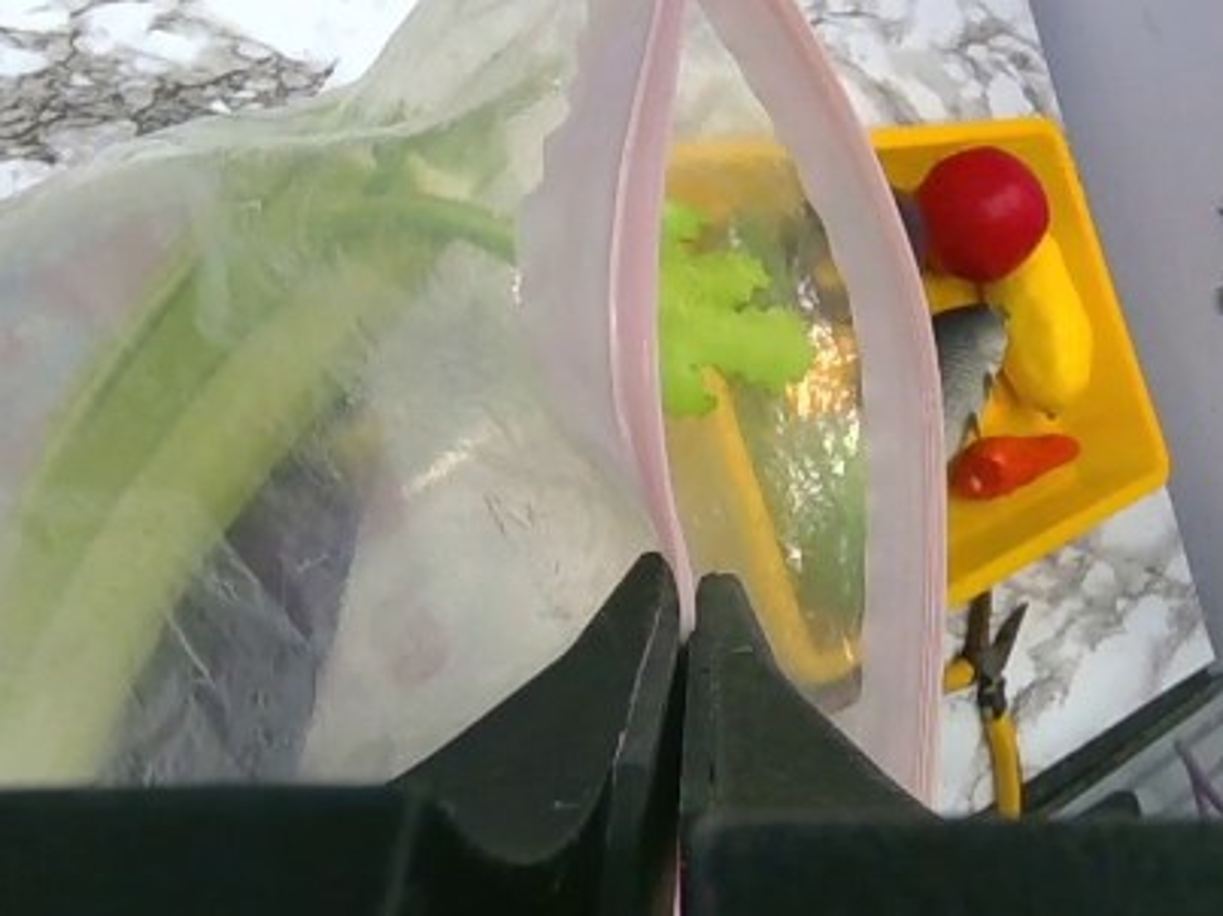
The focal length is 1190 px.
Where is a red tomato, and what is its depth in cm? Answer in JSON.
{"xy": [984, 207], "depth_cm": 68.2}
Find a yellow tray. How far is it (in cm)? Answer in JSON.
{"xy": [999, 535], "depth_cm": 68.0}
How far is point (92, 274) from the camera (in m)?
0.392
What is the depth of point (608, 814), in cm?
7.5
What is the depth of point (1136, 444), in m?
0.768
